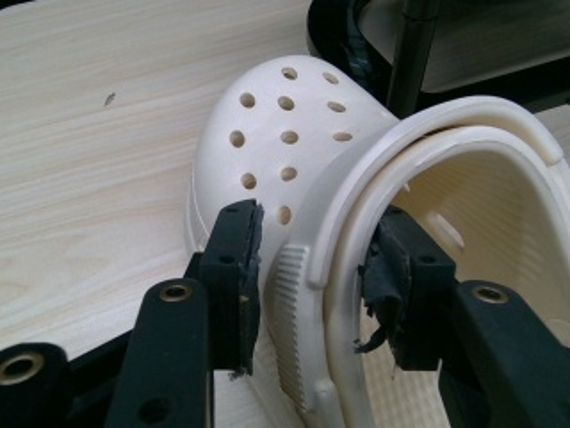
[INFO] farther target (point (31, 139), point (563, 223)): point (31, 139)
[INFO] point (291, 40) camera range (cm): 31.6
[INFO] Euclidean point (378, 371)–point (31, 139) (cm): 26.1
